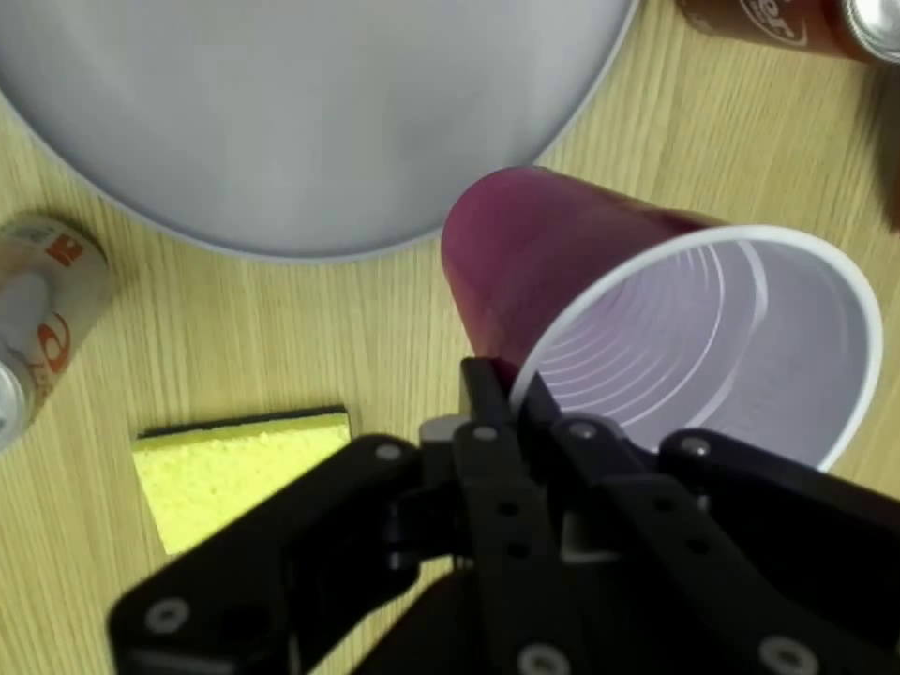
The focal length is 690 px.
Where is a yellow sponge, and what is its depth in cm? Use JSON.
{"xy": [214, 470], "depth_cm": 35.4}
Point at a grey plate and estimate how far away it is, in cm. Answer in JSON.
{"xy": [289, 125], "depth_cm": 29.0}
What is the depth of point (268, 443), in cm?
34.9
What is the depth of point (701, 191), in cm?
31.8
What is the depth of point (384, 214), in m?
0.309
